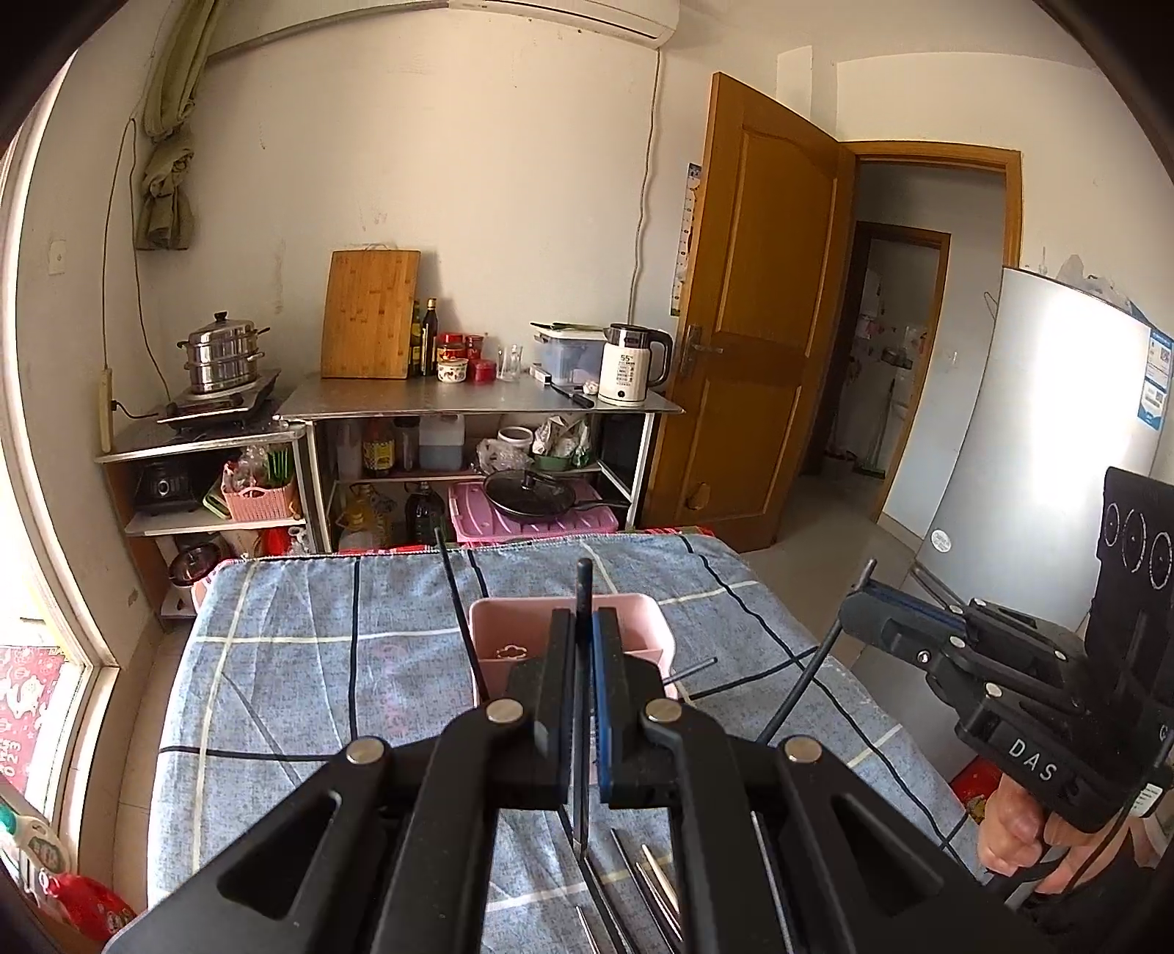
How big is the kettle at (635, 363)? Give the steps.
Real size ≈ 23.3 cm
Edge pixels: (631, 405), (640, 326)
Size in pixels = √((640 − 631)² + (405 − 326)²) = 80 px
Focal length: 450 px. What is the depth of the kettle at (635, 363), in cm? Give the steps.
Distance from the camera = focal length × real size / size in pixels = 450 × 23.3 / 80 = 131.1 cm
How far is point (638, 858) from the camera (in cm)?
27.1
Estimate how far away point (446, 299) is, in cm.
137.0
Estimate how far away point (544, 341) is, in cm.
142.7
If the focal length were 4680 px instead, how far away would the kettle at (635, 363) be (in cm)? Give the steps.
Distance from the camera = focal length × real size / size in pixels = 4680 × 23.3 / 80 = 1363.0 cm
